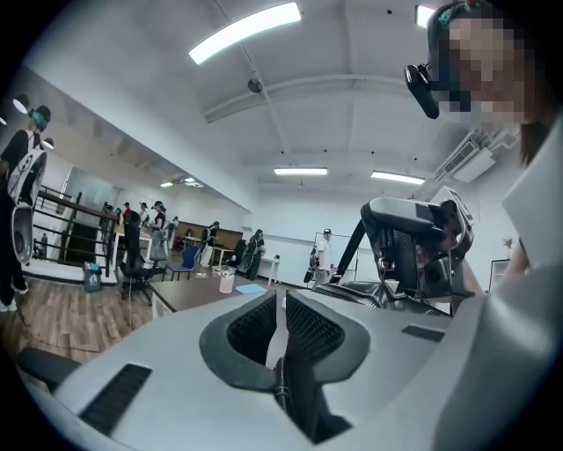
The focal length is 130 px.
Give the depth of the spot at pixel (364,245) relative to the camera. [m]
3.53 metres.
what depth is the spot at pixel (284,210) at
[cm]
449 centimetres.
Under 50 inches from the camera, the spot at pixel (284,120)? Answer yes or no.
No.
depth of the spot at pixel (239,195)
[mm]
3906 millimetres.
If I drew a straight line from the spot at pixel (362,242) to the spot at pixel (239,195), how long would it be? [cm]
395 centimetres.
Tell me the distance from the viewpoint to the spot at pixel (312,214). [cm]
418 centimetres.
